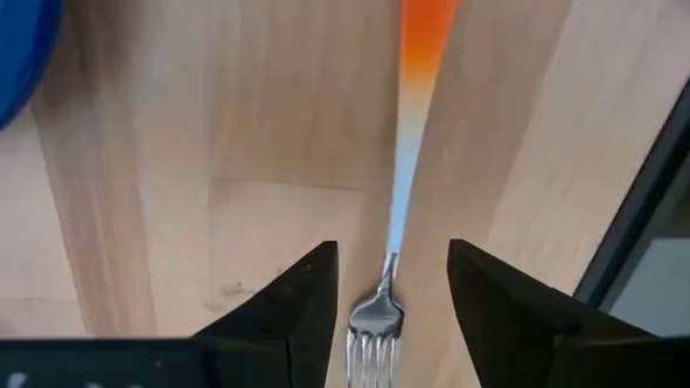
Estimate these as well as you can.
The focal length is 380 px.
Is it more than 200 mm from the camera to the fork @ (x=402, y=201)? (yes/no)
No.
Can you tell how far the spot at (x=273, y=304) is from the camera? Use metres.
0.068
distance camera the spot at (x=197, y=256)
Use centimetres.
13.7
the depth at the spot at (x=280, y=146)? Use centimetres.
12.0
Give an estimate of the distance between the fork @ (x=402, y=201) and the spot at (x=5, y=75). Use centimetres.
11.1
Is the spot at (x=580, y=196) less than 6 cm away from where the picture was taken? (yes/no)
No.
